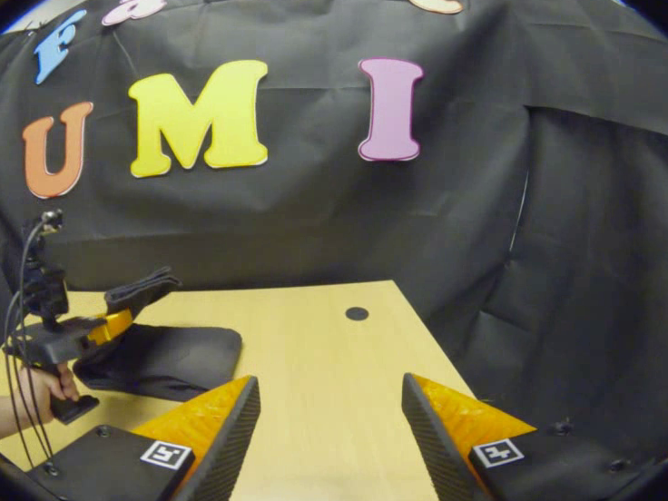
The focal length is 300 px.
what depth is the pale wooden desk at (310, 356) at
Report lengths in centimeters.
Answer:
52.2
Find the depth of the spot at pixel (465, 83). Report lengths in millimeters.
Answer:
624
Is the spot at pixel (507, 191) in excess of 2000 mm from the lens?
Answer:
no
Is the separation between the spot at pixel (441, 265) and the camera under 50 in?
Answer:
yes
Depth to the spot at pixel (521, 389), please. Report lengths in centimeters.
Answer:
79.6
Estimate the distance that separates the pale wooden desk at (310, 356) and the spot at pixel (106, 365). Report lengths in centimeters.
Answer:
42.2
